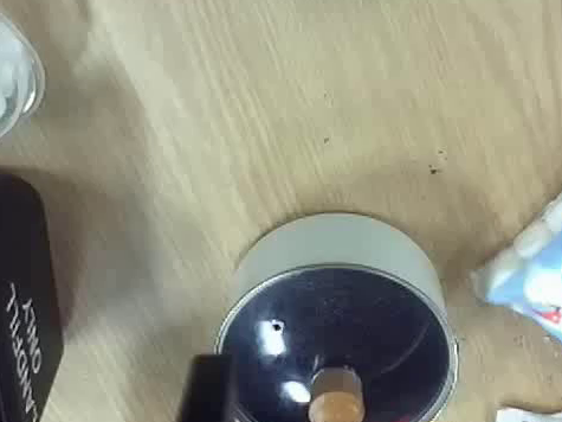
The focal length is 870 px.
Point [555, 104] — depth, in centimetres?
Depth: 59.4 centimetres.

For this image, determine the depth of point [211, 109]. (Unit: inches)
It's roughly 23.9 inches from the lens.

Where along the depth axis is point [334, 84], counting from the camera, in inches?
It's about 23.4 inches away.

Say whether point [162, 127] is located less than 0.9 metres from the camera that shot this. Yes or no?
yes

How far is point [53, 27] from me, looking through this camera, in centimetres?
About 58.5 centimetres.

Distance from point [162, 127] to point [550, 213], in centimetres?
About 27.9 centimetres.

